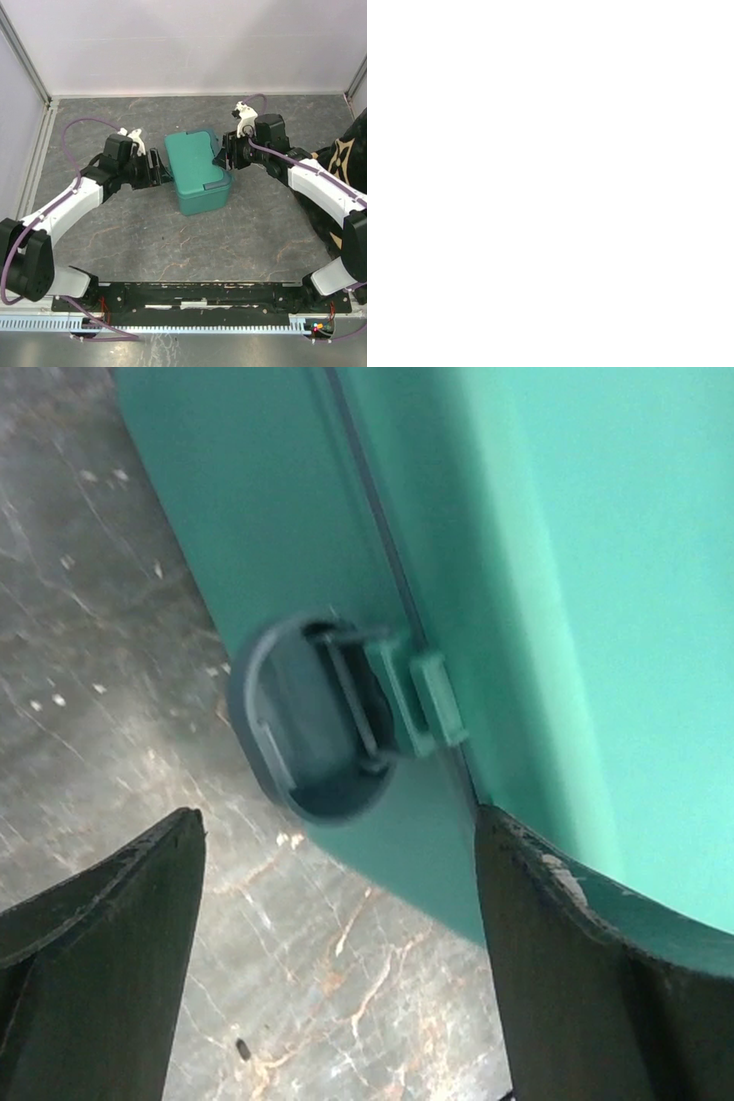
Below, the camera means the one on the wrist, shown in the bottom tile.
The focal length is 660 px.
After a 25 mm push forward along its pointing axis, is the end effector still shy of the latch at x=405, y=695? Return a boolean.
False
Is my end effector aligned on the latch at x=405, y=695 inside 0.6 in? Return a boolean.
False
